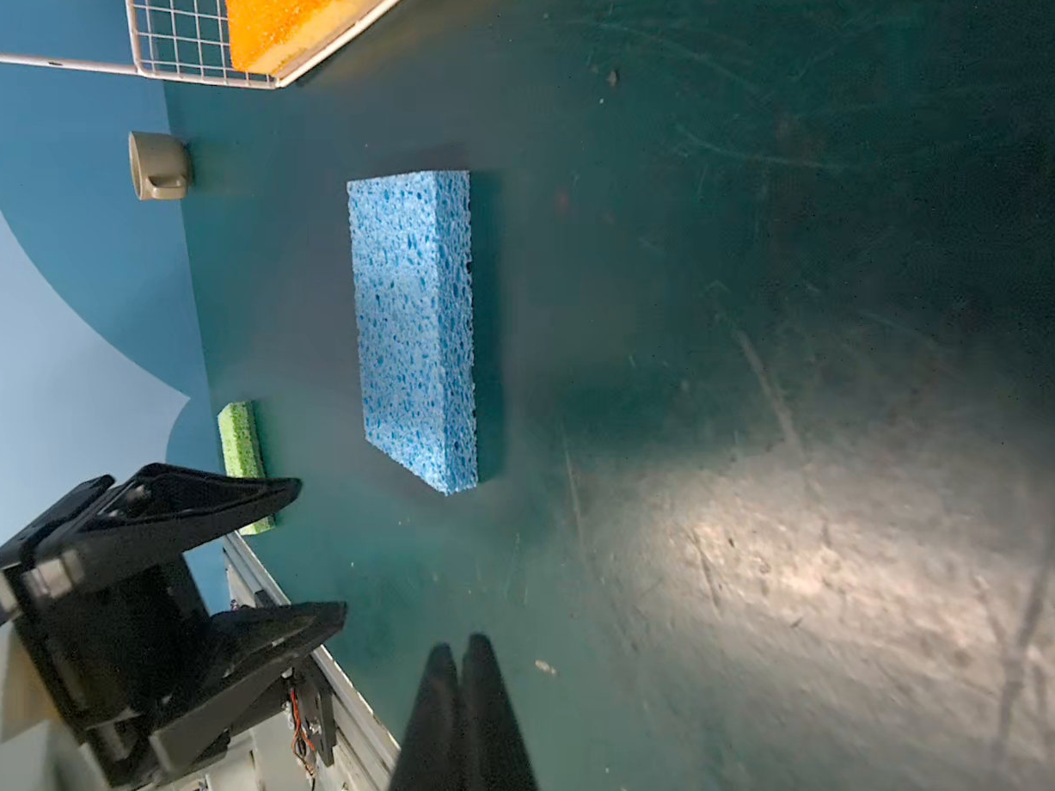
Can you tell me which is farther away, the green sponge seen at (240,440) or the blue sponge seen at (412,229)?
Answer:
The green sponge.
